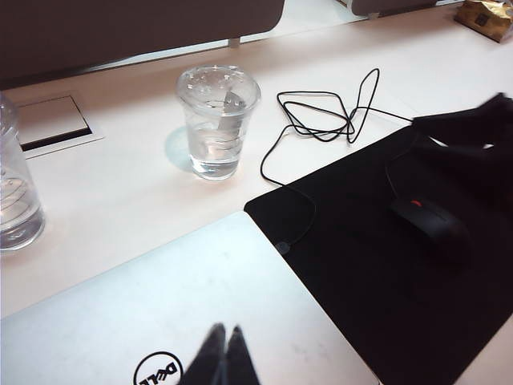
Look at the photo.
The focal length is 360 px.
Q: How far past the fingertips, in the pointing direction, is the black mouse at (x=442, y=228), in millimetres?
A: 314
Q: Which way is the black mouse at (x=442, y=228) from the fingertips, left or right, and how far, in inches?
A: right 9.0
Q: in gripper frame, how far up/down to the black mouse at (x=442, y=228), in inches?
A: down 7.0
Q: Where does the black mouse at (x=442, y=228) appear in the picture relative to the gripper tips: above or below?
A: above
